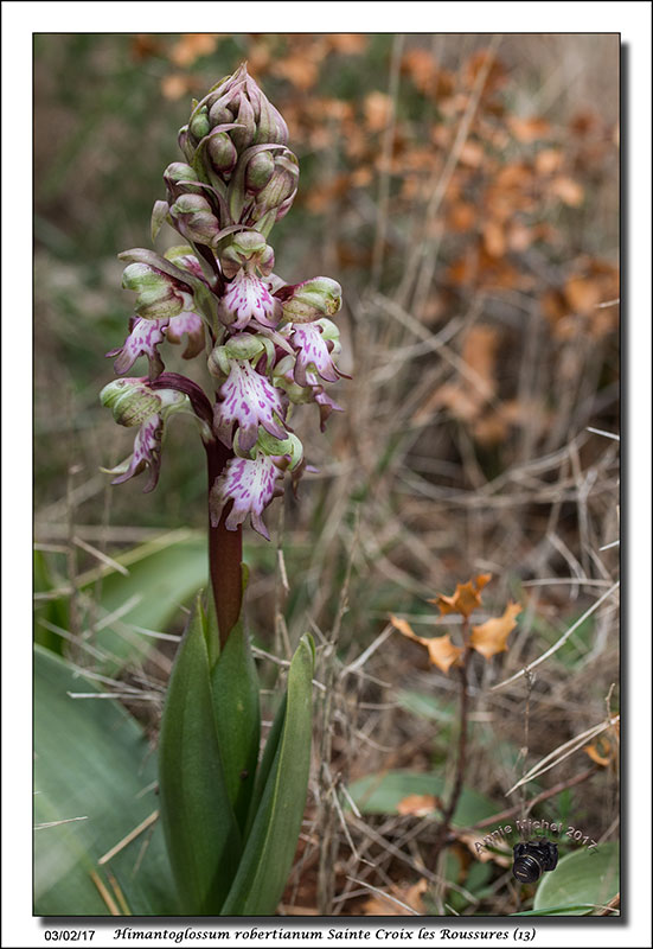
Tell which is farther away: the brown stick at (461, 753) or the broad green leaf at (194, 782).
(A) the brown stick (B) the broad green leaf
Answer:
A
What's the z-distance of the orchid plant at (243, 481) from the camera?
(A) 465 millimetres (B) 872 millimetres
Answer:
A
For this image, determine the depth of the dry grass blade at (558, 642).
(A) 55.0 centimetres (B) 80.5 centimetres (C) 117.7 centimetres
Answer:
A
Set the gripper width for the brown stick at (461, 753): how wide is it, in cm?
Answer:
0.3 centimetres
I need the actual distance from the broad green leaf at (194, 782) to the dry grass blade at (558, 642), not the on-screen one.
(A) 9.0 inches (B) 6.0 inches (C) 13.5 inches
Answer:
B
